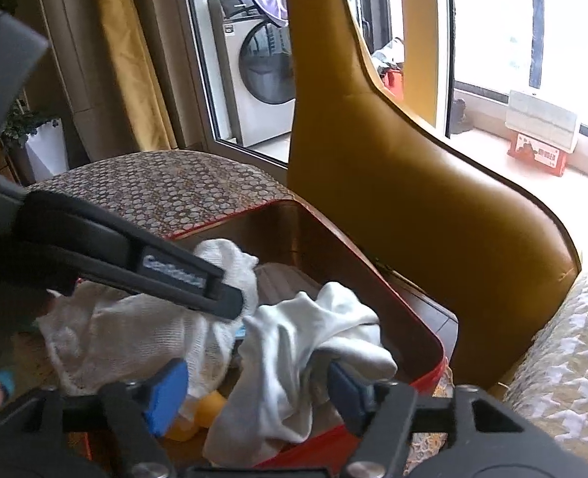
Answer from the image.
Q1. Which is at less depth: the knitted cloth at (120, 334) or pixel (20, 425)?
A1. Pixel (20, 425).

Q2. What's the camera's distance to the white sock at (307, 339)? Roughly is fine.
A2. 6 inches.

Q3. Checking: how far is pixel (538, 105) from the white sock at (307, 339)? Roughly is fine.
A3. 77 inches.

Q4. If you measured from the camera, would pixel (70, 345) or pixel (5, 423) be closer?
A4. Pixel (5, 423).

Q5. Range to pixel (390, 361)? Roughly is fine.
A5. 6 inches.

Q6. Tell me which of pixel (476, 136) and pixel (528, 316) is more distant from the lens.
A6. Pixel (476, 136).

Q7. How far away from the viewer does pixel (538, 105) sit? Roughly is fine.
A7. 58 inches.

